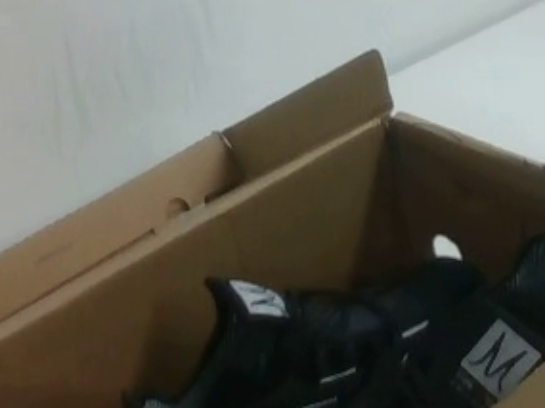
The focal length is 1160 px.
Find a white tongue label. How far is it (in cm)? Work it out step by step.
Location: (262, 301)
Opposite edges: (238, 294), (285, 309)
Span in pixels = sqrt((285 - 238)^2 + (309 - 294)^2) = 49 px
Physical span ≈ 2.6 cm
Distance from the camera = focal length * physical span / span in pixels = 1160 * 2.6 / 49 = 61.6 cm
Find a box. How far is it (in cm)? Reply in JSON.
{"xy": [331, 190], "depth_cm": 69.3}
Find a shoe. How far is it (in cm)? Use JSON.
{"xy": [429, 387], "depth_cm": 53.4}
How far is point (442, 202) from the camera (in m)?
0.70
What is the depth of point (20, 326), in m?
0.57
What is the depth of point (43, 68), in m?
0.83
